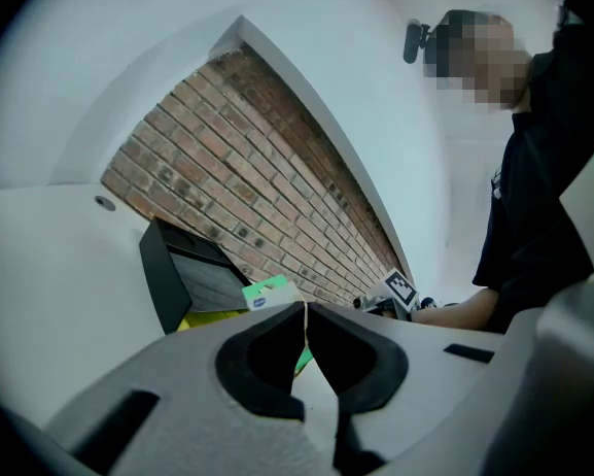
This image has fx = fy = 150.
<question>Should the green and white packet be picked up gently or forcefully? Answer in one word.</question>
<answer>Gently</answer>
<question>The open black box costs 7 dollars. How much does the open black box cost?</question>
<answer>The open black box costs 7 dollars.</answer>
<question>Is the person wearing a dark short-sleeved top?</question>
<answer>Yes, a dark short-sleeved top.</answer>
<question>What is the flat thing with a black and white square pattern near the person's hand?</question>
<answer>It is a printed visual marker, like those used for tracking.</answer>
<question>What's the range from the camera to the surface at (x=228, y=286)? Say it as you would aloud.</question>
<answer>thirty-two centimetres</answer>
